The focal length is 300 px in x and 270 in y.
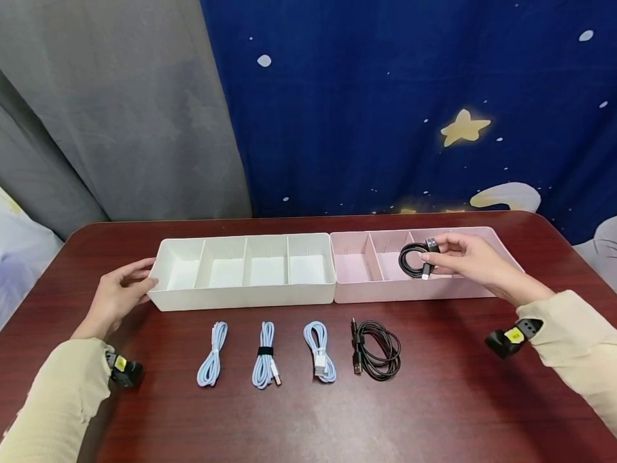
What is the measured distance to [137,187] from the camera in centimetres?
58.3

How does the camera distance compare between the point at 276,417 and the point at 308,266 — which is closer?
the point at 276,417

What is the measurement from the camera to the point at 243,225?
64.5 centimetres

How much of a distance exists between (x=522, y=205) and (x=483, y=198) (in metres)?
0.10

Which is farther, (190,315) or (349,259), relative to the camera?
(349,259)

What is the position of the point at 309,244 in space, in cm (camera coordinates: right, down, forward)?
(0.1, 2.7, 57.4)

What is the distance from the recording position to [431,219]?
660 millimetres

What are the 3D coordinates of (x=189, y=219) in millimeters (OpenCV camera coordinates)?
(-262, -29, 660)

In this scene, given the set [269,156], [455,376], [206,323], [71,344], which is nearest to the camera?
[71,344]

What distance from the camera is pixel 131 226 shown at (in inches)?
25.50

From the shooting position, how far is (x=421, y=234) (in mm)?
536

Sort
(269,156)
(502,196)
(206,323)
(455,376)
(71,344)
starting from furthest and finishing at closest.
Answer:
(502,196), (269,156), (206,323), (455,376), (71,344)

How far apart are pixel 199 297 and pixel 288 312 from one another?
142 millimetres

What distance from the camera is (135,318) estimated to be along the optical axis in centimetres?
48.0

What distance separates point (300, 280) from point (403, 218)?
0.28 metres

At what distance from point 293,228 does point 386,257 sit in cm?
19.8

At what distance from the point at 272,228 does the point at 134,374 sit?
13.98 inches

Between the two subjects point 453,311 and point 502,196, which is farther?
point 502,196

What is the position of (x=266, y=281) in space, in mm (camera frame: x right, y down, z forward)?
(-73, 98, 531)

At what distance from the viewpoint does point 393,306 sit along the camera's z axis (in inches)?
19.83

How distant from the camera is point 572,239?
60.4cm

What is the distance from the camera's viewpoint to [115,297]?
1.292 feet

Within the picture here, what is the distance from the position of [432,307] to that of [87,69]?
0.65m
